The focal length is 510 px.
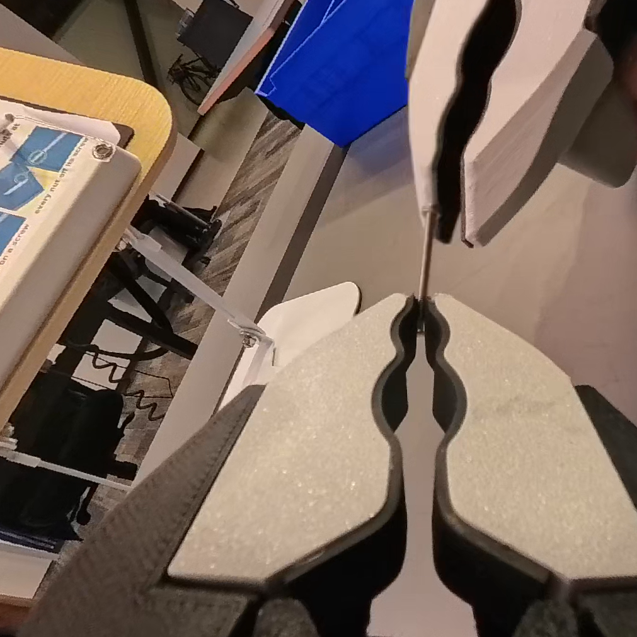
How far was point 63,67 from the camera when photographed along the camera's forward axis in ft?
1.29

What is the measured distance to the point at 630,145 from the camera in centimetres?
14.3

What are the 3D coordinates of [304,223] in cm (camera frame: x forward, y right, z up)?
(55.9, -0.6, 9.9)

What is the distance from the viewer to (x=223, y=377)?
0.52 m

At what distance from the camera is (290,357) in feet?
1.36

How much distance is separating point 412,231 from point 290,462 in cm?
30.4

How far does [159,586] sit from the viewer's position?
2.59 inches

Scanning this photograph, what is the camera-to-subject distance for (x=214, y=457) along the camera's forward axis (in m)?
0.08

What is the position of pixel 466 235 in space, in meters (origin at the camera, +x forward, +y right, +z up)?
(0.133, 0.041, 0.022)

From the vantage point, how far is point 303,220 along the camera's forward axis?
56.8 centimetres

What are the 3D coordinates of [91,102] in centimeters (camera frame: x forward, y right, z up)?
(37.6, -14.0, 13.9)

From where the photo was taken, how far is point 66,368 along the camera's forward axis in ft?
5.69

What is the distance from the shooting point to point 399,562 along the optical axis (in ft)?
0.25

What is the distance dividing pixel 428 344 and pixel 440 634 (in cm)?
13.6
